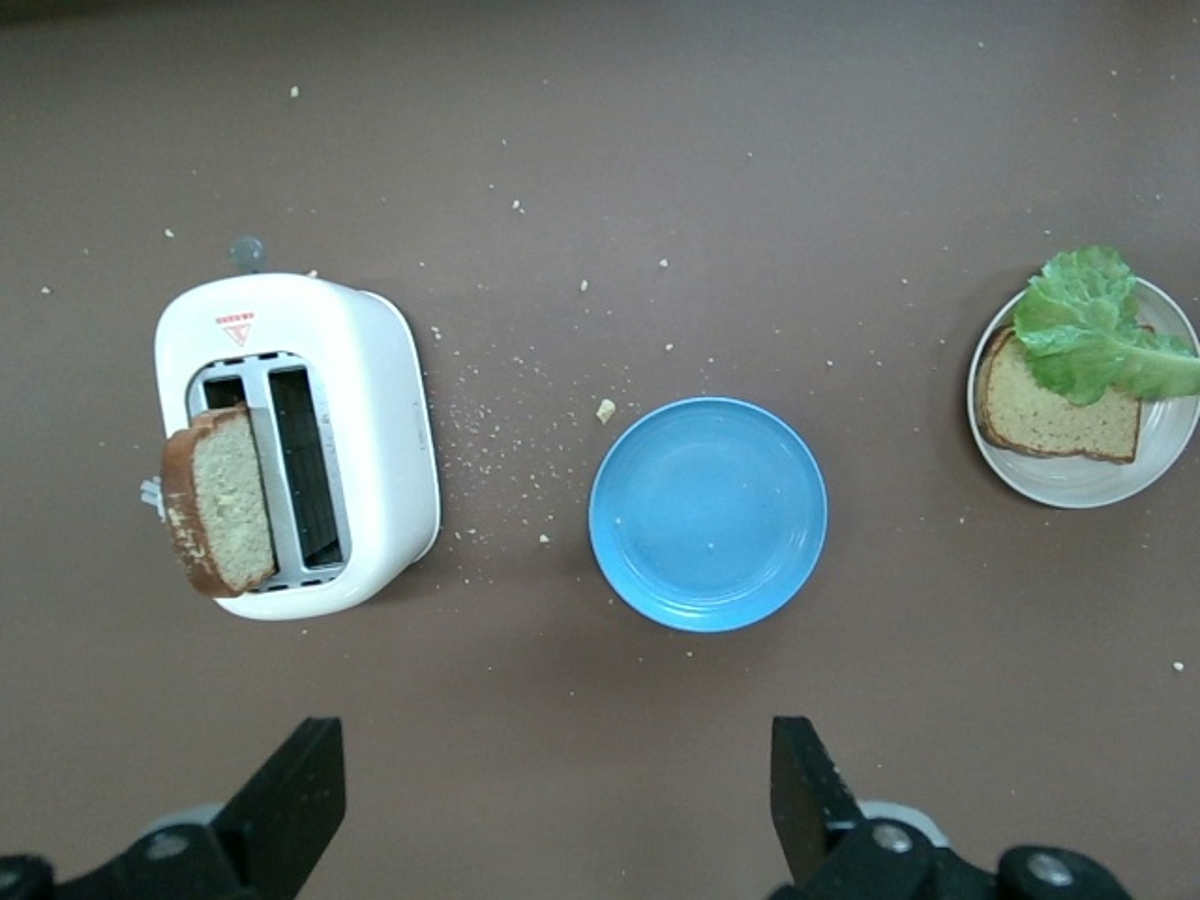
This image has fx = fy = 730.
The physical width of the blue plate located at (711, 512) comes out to 20 centimeters.
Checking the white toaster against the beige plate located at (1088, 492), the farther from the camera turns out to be the beige plate.
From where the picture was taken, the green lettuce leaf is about 57 centimeters away.
